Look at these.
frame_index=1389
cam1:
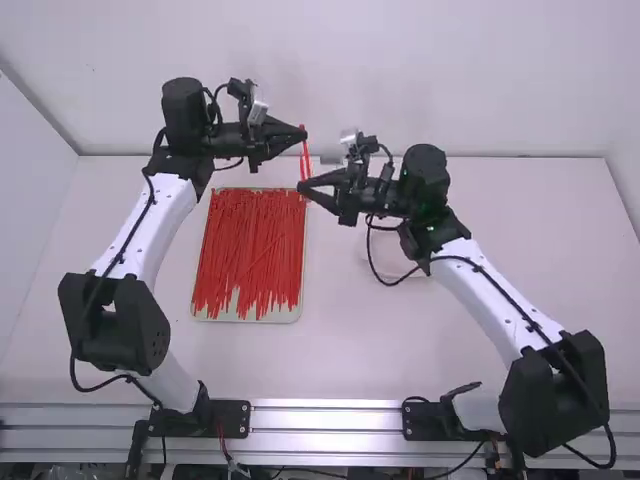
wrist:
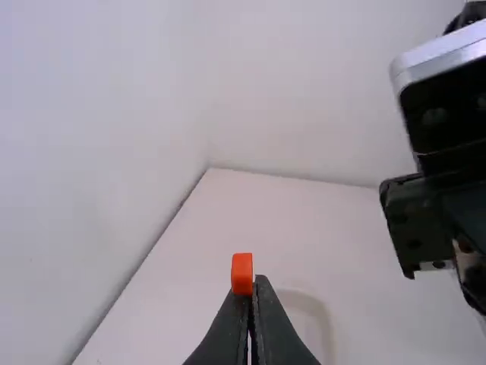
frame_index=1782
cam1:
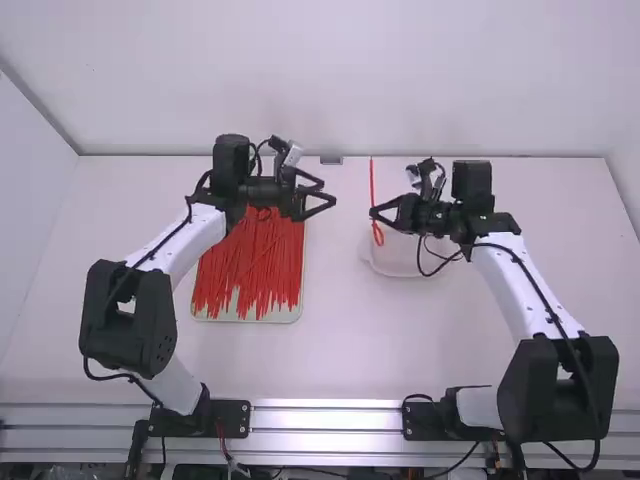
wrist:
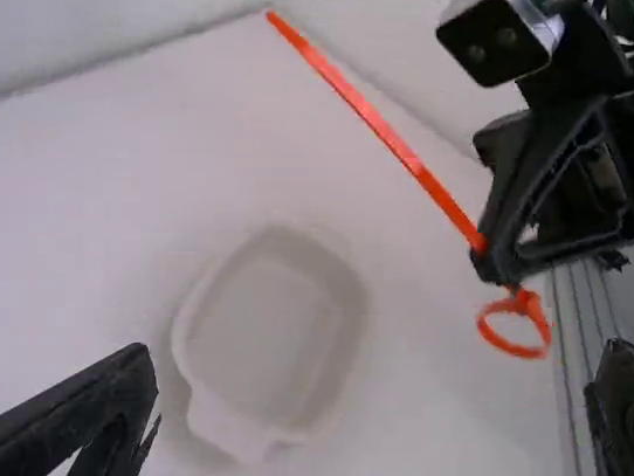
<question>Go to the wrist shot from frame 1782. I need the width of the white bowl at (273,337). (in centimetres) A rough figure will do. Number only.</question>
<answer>14</answer>
